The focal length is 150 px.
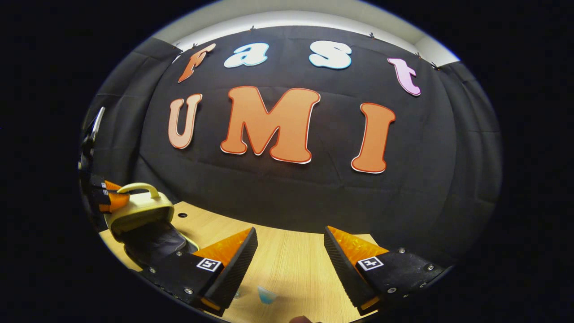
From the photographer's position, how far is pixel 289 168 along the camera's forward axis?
0.517m

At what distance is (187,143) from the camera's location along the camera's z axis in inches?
21.52

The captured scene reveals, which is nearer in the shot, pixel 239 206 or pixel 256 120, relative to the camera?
pixel 256 120

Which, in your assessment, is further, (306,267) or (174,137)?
(174,137)

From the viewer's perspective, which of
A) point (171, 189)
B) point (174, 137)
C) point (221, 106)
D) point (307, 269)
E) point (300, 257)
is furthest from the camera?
point (171, 189)

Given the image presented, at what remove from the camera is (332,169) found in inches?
19.63

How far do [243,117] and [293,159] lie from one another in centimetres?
25.5

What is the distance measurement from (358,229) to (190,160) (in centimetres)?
86.7

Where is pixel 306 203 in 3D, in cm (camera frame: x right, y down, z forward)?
(6.6, 16.8, 54.8)

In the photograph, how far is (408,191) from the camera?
0.472 meters

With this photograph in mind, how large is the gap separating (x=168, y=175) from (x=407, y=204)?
1260mm

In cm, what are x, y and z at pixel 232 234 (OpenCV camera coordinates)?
(-24.1, 32.9, 51.7)

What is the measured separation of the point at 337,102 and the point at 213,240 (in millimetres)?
755

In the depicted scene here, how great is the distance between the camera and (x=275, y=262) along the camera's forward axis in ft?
1.285

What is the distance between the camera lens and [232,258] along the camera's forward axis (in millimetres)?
80

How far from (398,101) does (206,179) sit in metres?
0.926

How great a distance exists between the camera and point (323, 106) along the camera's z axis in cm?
45.4

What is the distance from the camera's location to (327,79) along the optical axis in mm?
433

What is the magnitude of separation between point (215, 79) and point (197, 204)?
720 mm

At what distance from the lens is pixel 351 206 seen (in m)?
0.526

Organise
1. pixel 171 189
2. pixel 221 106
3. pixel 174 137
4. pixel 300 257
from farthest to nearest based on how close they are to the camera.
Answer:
pixel 171 189 > pixel 174 137 > pixel 221 106 > pixel 300 257

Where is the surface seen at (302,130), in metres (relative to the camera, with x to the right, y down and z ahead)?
(0.043, -0.138, 0.476)
